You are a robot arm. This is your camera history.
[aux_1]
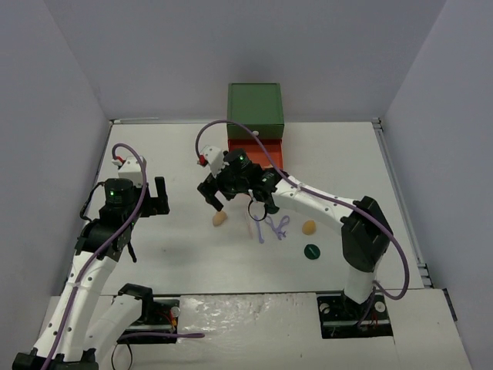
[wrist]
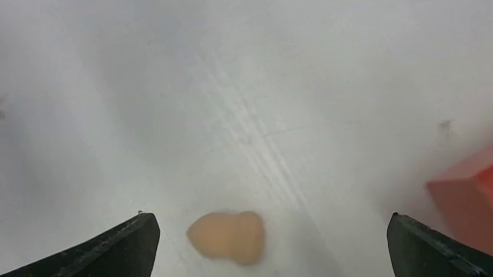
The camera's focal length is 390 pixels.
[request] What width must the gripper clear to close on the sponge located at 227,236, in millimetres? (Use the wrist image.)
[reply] 33 millimeters
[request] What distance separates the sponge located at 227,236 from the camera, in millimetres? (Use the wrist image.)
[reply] 267 millimeters
